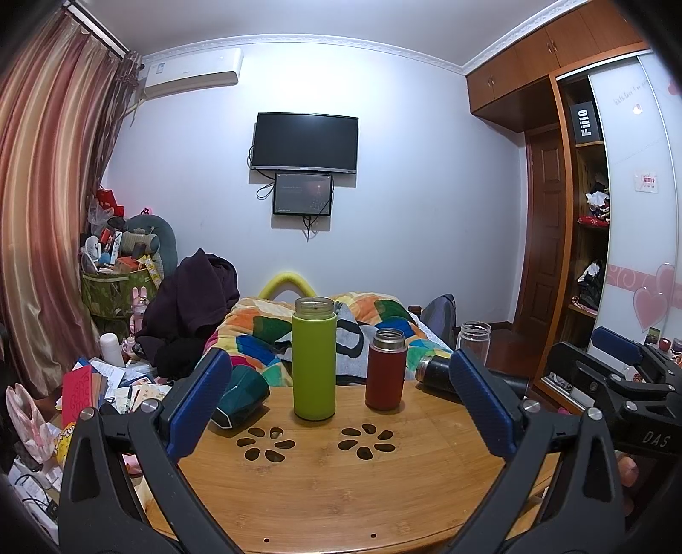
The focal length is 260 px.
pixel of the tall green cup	<313, 362>
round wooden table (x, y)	<341, 490>
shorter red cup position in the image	<386, 371>
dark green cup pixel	<241, 394>
